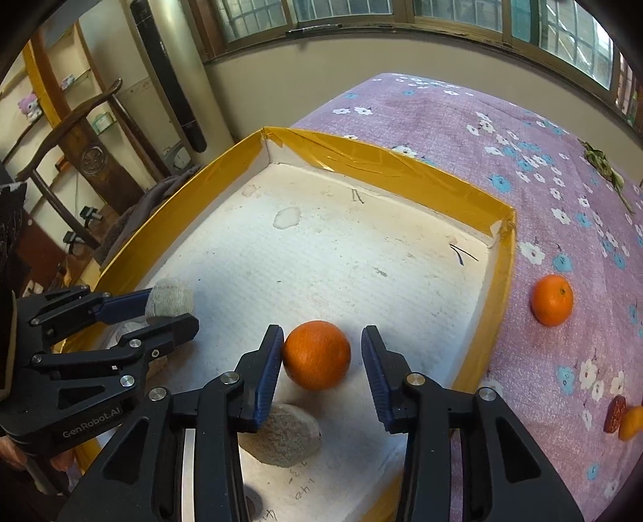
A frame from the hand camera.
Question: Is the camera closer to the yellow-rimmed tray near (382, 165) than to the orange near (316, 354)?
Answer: No

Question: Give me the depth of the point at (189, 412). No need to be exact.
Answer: 0.06m

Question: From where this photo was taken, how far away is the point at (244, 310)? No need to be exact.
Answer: 0.15m

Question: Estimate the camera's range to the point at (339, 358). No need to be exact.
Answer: 0.11m

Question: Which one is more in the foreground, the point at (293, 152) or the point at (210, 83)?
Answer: The point at (293, 152)

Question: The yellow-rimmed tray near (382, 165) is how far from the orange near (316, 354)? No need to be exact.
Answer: 0.14m

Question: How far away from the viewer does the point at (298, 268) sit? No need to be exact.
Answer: 0.17m

